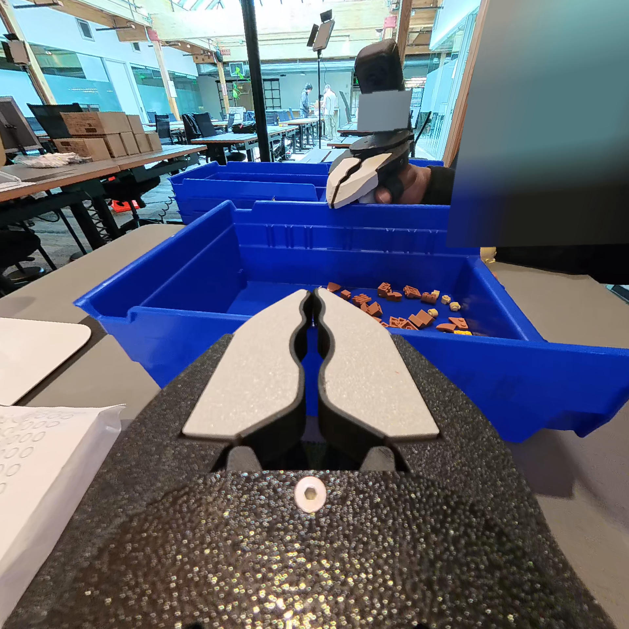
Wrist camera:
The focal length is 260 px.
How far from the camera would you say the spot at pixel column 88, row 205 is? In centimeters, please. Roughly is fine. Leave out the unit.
273
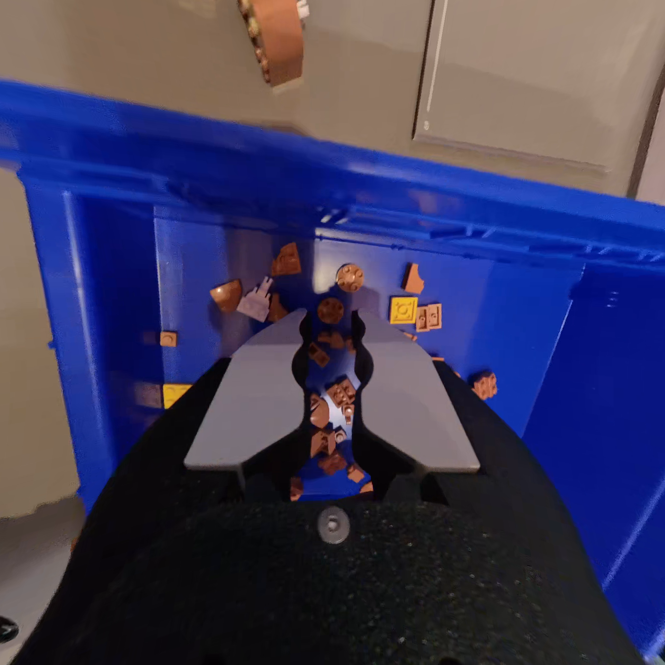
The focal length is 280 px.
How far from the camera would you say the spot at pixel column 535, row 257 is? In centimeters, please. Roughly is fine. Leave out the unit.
14
